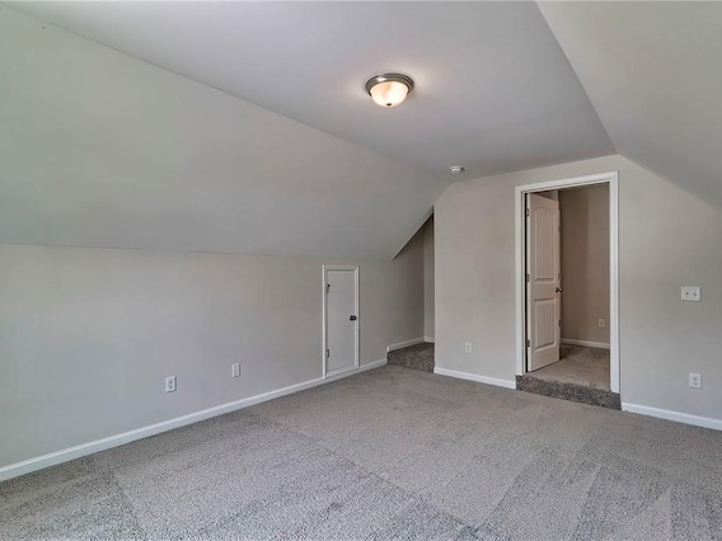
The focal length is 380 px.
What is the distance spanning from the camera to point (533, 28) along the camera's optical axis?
5.63 ft

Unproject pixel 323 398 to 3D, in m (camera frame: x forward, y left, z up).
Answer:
(3.75, 0.38, -1.27)

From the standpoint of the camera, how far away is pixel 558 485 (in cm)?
224

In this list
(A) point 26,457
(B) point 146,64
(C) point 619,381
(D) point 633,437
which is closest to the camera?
(B) point 146,64

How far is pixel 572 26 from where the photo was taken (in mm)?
1415

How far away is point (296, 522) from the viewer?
1.87 meters

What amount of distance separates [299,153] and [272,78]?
841 millimetres

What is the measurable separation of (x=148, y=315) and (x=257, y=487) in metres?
1.54

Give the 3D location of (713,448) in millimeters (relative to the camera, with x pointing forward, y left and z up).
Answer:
(2763, -2442, -1241)

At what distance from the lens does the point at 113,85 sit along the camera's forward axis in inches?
76.6

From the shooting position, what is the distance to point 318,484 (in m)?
2.21

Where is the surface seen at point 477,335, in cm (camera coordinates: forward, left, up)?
(437, -131, -74)

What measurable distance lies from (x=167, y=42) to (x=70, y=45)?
0.44m

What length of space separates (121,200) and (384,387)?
300cm

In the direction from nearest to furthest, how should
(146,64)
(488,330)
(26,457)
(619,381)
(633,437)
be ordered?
(146,64) < (26,457) < (633,437) < (619,381) < (488,330)

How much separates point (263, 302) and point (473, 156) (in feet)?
7.88

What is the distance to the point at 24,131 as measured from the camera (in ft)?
6.18

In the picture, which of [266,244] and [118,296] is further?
[266,244]

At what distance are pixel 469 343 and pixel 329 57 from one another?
3.45 metres

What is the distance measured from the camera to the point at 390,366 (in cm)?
500

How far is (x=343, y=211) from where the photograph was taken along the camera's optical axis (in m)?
3.83

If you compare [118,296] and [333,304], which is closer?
[118,296]

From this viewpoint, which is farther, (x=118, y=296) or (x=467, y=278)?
(x=467, y=278)
